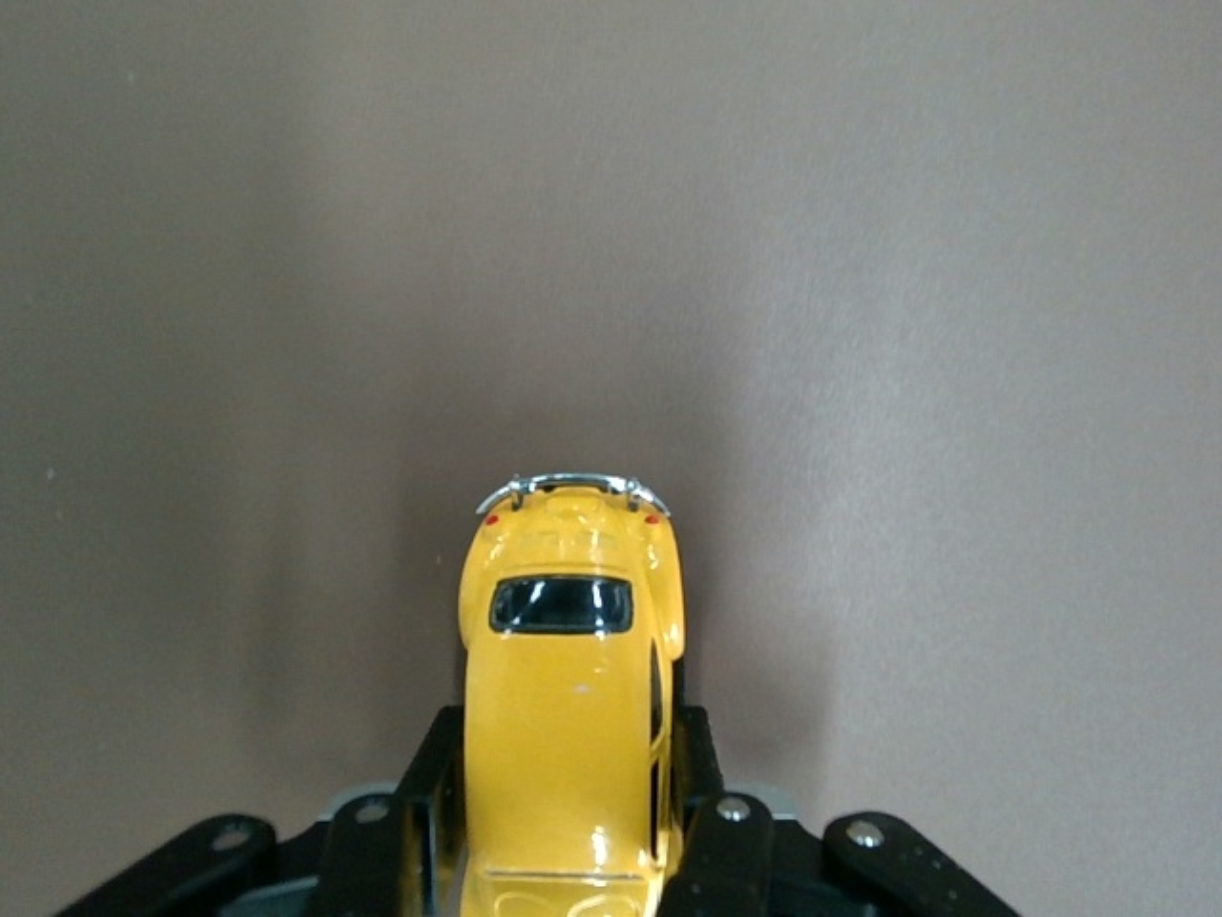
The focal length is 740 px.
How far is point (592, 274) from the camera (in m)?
0.161
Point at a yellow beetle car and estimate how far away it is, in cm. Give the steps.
Location: (569, 593)
Edges: (466, 695), (673, 695)
Apparent size = 673 - 466 = 207 px
True size ≈ 3.7 cm
Depth = focal length * true size / apparent size = 740 * 3.7 / 207 = 13.2 cm
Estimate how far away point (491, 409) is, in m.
0.162
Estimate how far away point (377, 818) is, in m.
0.114
